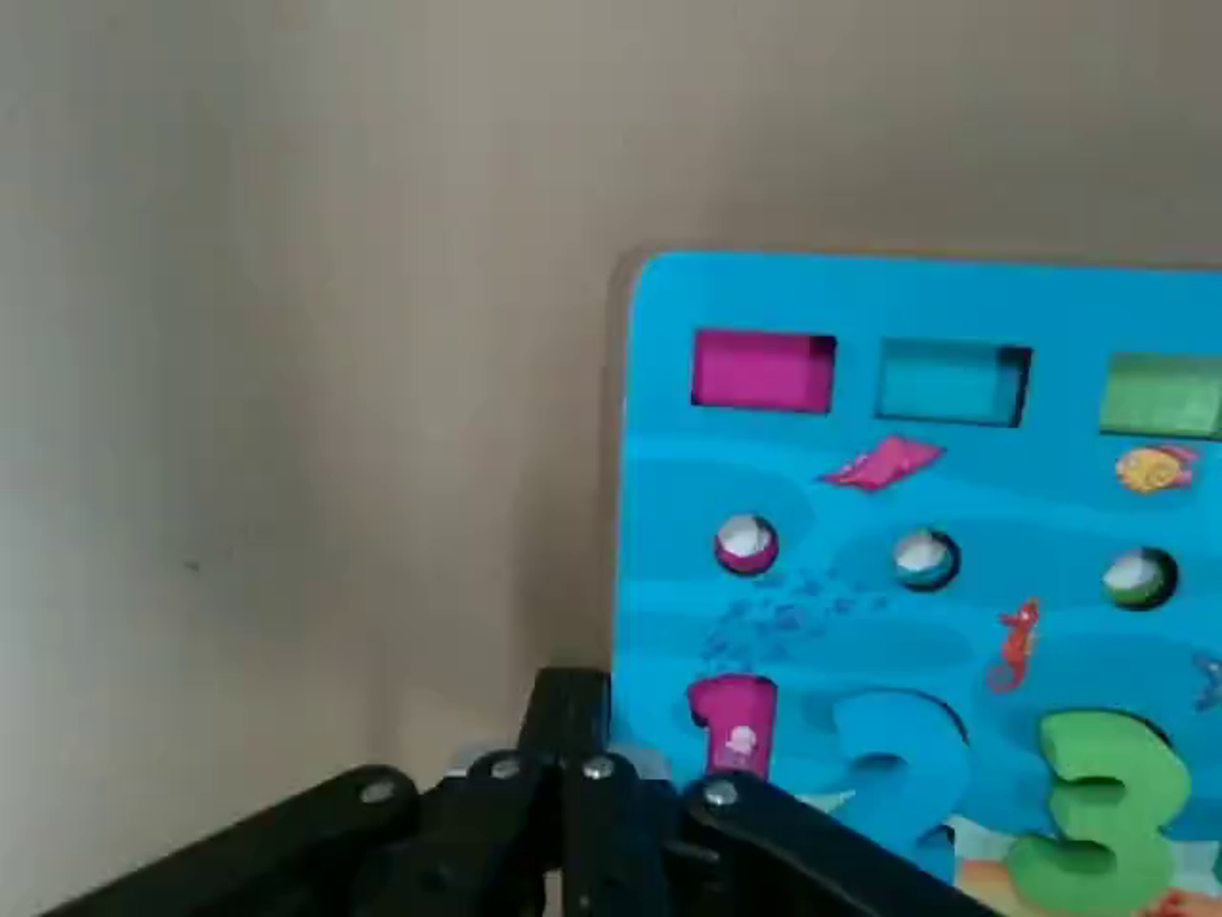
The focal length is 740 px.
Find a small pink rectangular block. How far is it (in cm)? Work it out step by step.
Position in the image: (770, 371)
Edges: (696, 365), (831, 375)
Apparent span = √((831 − 696)² + (375 − 365)²) = 135 px
Real span ≈ 2.3 cm
Depth = focal length × real span ÷ apparent span = 740 × 2.3 ÷ 135 = 12.6 cm
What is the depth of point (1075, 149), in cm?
12.3
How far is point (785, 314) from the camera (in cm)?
12.1
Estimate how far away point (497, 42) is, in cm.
13.2
